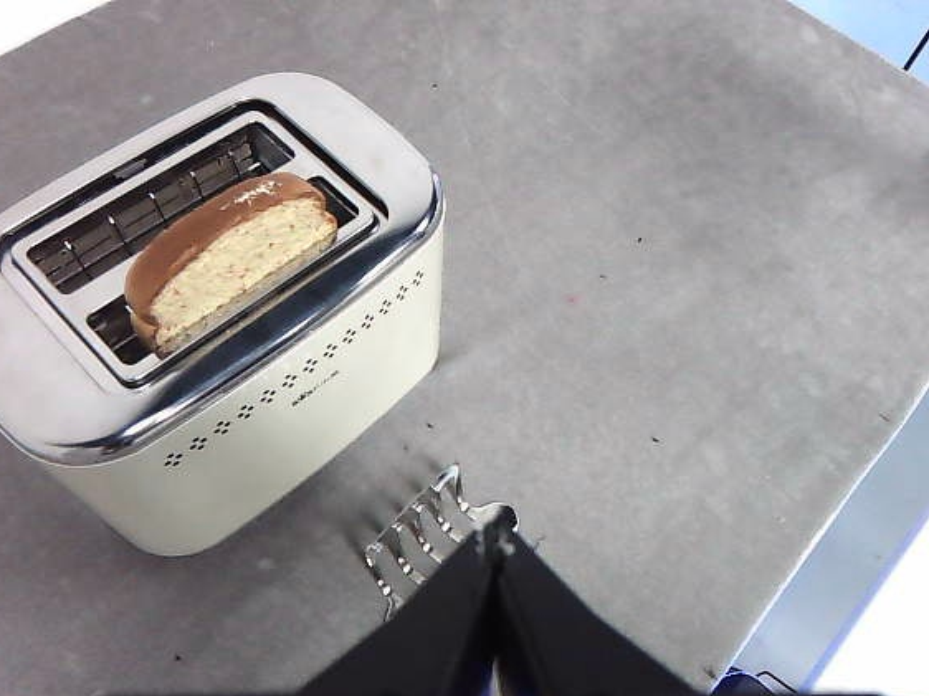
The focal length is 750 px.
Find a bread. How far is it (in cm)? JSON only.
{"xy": [233, 247], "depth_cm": 34.2}
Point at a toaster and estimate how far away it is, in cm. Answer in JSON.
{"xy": [177, 445], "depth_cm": 36.1}
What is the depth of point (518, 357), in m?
0.582
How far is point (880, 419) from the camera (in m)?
0.581
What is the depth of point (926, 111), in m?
0.747
